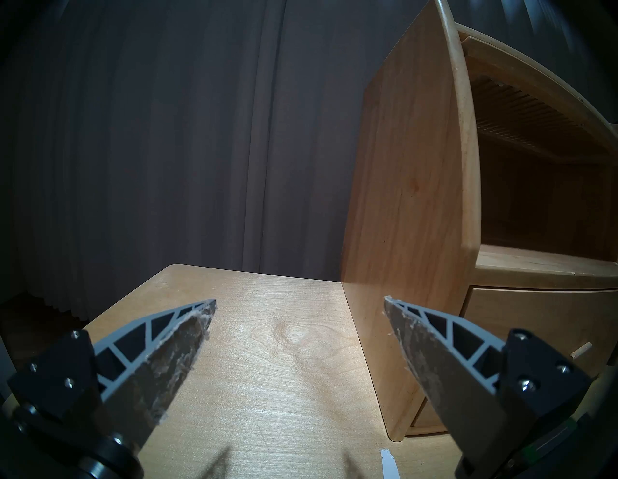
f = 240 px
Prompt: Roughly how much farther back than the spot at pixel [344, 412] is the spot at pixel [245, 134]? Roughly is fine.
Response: 698 mm

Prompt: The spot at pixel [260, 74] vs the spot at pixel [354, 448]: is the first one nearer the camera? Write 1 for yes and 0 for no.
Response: 0

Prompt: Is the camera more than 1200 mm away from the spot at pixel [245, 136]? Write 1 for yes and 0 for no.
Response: 0

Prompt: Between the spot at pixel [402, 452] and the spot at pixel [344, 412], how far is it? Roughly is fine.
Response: 64 mm

